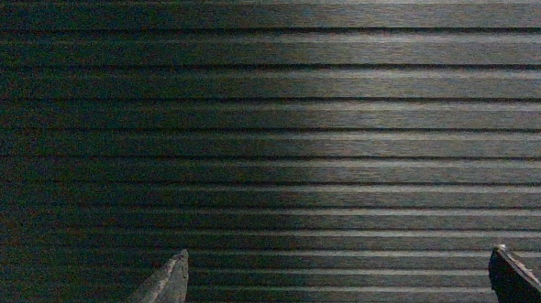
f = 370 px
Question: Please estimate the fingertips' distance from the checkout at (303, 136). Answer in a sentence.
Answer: The Euclidean distance from the gripper fingertips to the checkout at (303, 136) is 17.6cm.

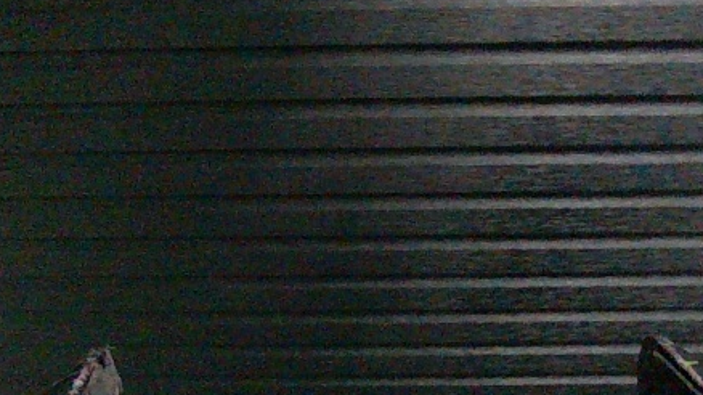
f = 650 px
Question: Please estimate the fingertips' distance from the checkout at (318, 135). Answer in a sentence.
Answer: The Euclidean distance from the gripper fingertips to the checkout at (318, 135) is 18.6cm.

